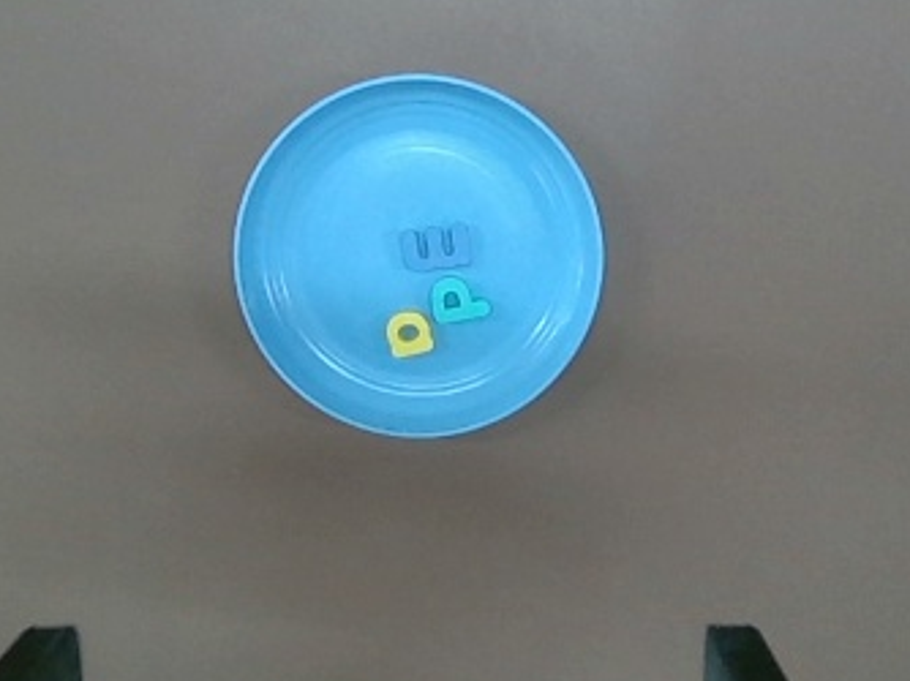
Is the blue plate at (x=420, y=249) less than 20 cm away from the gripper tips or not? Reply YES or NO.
NO
